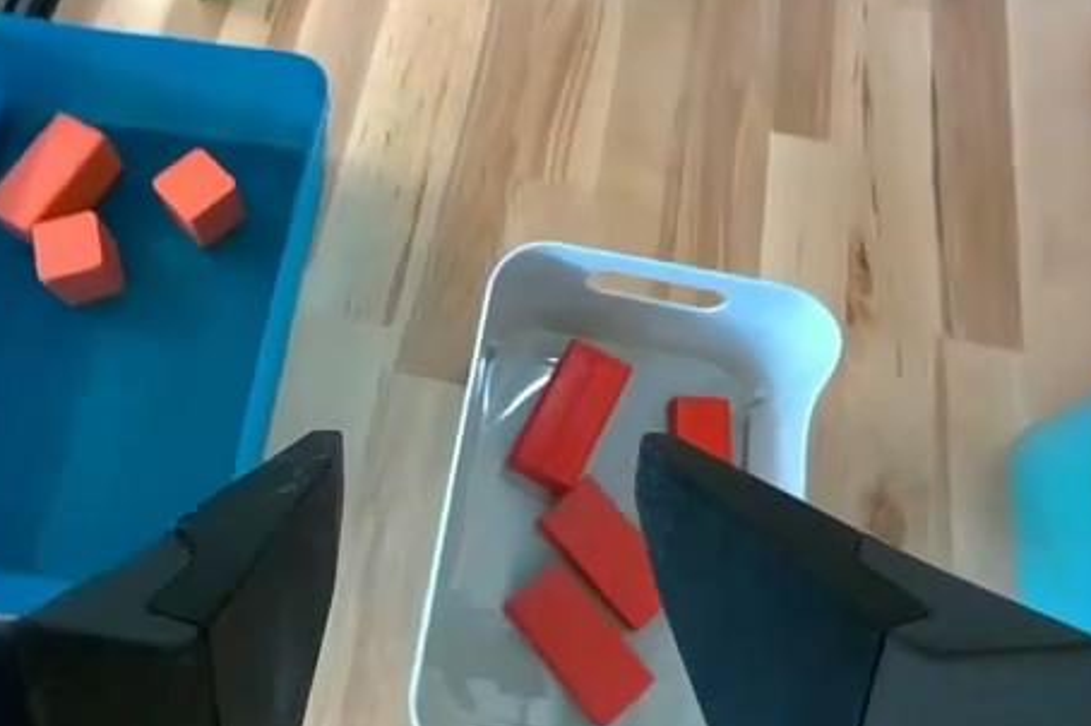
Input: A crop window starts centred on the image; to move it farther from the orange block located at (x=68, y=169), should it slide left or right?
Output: right
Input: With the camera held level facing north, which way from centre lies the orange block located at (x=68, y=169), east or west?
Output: west
